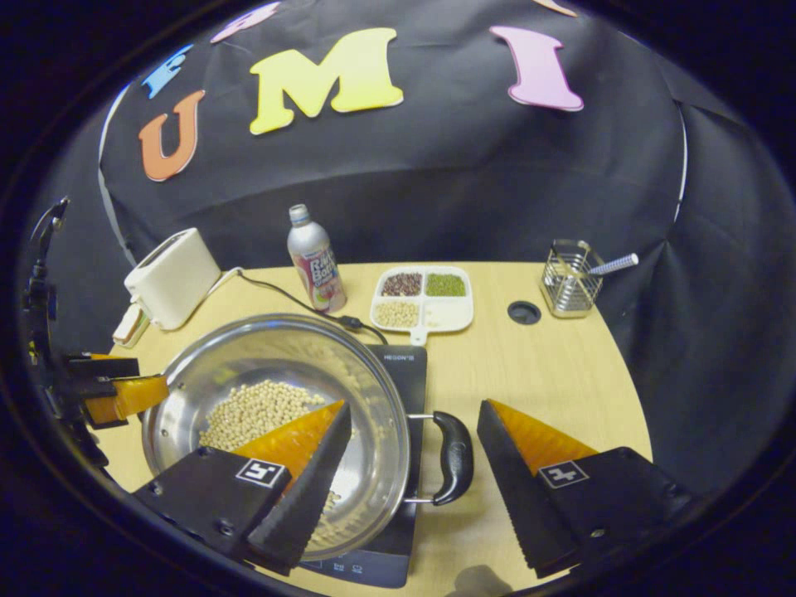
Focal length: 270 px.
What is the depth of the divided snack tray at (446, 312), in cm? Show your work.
Physical size: about 16.3 cm
Opposite edges: (371, 305), (473, 305)
Size in pixels = 473 - 371 = 102 px
Distance from the camera = focal length * physical size / size in pixels = 270 * 16.3 / 102 = 43.1 cm
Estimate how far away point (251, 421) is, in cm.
22.5
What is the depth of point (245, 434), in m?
0.212
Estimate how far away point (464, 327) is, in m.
0.388
